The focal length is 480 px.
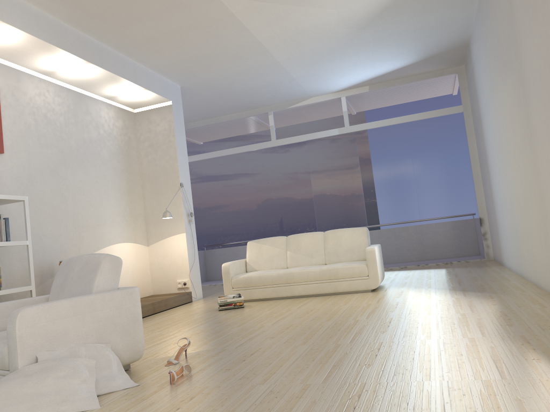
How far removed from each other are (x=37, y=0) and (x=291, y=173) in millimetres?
10887

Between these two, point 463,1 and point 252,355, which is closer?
point 252,355

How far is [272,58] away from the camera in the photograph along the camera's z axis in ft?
24.0

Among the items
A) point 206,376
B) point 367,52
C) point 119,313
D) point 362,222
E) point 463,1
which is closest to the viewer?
point 206,376

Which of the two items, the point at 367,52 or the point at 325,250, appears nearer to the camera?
the point at 325,250

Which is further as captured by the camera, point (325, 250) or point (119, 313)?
point (325, 250)

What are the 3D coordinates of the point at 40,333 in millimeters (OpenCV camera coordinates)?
(-1400, 760, 2838)

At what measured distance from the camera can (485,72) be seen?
6.43 metres

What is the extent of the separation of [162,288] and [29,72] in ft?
12.0

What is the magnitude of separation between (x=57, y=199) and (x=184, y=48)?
2.64 m

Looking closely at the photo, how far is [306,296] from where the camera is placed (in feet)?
20.8

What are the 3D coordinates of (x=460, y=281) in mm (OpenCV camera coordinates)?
(2352, 966, 6054)

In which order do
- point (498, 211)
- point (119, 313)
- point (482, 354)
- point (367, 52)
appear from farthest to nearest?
point (367, 52) → point (498, 211) → point (119, 313) → point (482, 354)

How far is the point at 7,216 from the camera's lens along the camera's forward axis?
5.25 m

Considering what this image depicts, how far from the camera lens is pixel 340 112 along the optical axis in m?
10.7

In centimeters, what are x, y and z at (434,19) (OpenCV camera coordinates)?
(221, -259, 661)

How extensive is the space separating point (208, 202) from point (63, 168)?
8.15m

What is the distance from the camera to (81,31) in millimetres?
5759

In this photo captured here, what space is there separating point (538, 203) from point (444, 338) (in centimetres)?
200

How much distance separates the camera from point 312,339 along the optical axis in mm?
3673

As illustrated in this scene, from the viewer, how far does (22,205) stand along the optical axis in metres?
5.47

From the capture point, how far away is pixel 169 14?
561cm

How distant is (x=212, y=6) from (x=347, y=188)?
4.83m
